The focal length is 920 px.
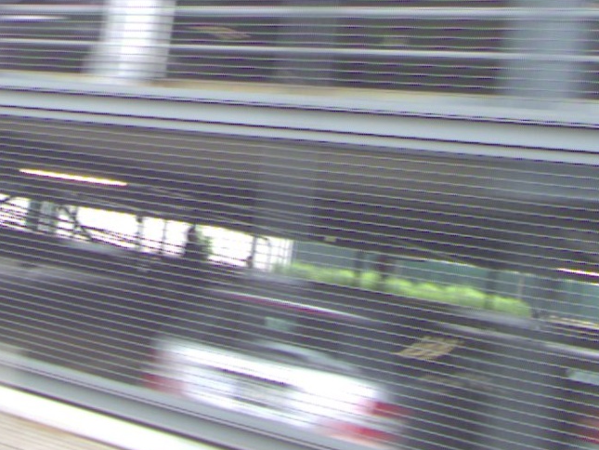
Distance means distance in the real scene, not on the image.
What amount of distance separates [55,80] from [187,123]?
1.27 meters

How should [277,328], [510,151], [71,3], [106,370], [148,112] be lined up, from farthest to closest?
1. [106,370]
2. [71,3]
3. [148,112]
4. [277,328]
5. [510,151]

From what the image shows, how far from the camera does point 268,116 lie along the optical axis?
543cm

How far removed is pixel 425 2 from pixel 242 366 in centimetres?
241

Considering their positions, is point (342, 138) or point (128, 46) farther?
point (128, 46)

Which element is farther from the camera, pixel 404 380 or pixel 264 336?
pixel 404 380

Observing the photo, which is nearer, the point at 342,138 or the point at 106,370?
the point at 342,138

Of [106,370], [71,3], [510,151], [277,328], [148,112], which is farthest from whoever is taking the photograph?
[106,370]

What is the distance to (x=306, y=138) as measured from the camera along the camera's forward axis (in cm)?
534

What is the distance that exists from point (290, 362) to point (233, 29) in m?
2.02

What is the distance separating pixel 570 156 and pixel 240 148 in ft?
6.82

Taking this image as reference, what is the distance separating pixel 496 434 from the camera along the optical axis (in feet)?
30.9

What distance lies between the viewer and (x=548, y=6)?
5.09 m

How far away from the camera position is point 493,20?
524 cm

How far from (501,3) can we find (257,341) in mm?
2214

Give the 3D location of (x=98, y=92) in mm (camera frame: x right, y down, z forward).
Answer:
(-1303, -828, 5827)

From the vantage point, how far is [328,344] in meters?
5.48

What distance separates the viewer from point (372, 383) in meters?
5.84

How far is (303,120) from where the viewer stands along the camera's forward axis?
211 inches

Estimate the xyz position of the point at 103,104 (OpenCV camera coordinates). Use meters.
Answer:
(-1.27, -0.75, 5.82)

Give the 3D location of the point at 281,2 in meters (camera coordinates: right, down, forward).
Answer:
(-0.12, -1.28, 5.54)

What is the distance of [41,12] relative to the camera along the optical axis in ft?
20.8

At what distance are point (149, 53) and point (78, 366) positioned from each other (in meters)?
5.60
